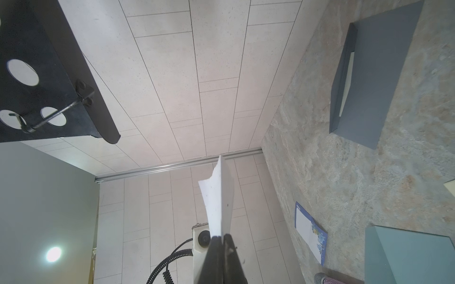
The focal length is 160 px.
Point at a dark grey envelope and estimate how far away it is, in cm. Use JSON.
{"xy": [369, 81], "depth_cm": 31.5}
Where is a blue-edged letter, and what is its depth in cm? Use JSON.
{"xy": [310, 228], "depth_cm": 57.5}
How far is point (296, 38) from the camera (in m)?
0.434
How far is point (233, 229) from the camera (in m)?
0.798
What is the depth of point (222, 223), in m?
0.093
